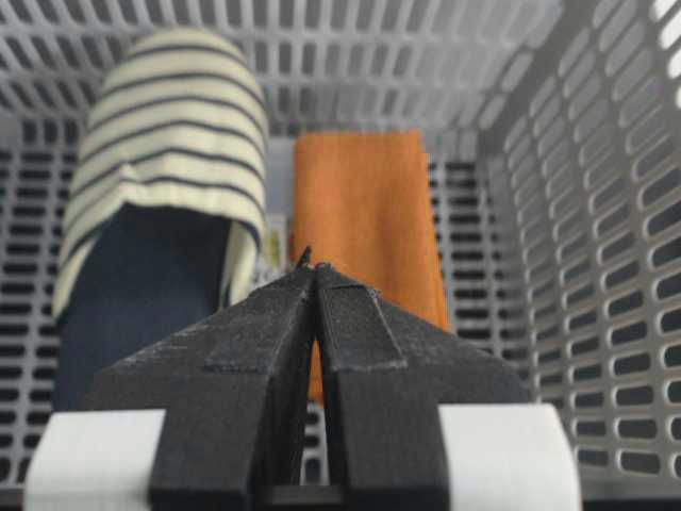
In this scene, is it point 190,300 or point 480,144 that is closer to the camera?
point 190,300

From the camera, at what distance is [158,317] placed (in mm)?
347

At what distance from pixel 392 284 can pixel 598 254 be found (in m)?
0.111

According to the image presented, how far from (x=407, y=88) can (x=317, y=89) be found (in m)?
0.061

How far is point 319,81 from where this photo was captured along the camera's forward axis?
17.90 inches

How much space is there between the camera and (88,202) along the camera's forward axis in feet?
1.120

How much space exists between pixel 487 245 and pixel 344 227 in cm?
14.4

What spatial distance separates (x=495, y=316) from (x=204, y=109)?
0.762 ft

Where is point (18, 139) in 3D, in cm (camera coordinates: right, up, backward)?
(-22.8, 8.2, -49.6)

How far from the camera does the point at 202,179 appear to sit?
0.343 metres

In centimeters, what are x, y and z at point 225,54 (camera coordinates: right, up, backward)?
(-6.0, 11.4, -39.4)

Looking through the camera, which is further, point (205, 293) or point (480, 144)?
point (480, 144)

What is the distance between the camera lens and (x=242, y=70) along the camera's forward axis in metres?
0.396

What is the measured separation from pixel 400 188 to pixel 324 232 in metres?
0.051

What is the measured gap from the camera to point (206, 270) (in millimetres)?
368

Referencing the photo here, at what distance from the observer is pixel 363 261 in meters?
0.370

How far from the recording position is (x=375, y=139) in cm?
39.2

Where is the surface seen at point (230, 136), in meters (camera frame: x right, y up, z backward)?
(-0.053, 0.062, -0.365)

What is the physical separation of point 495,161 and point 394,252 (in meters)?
0.170

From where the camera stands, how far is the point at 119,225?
14.15 inches
